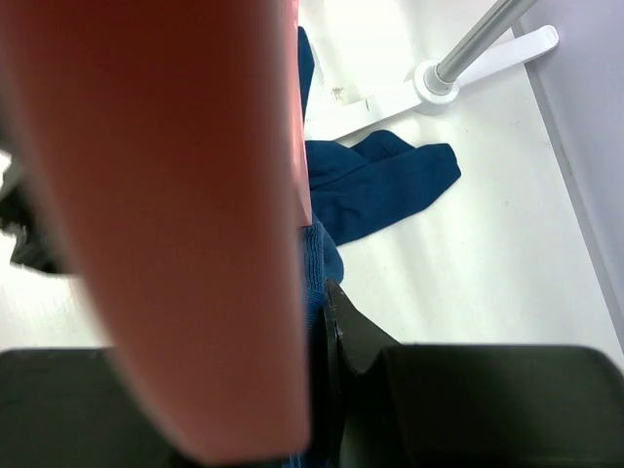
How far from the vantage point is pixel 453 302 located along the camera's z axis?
1.430 ft

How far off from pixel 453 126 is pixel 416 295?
207mm

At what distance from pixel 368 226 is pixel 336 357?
0.34 meters

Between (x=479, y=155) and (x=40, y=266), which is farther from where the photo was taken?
(x=479, y=155)

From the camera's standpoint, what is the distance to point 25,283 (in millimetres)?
351

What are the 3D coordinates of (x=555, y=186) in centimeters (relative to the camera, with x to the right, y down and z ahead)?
(31.2, -5.8, 48.0)

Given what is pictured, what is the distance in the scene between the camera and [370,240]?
0.42 m

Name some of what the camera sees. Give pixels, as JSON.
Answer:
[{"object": "hanger", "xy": [175, 195]}]

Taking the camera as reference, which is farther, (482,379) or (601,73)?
(601,73)

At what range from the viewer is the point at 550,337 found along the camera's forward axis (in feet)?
1.50

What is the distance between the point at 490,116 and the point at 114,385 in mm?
524

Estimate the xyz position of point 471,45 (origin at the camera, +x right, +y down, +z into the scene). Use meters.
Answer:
(0.152, -0.175, 0.355)

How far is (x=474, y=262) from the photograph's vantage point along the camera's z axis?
446 millimetres

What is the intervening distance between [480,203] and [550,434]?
0.47 metres

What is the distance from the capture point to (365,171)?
39.8 centimetres

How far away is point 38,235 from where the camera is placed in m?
0.17

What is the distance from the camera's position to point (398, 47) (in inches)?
17.85

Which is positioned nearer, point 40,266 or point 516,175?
point 40,266
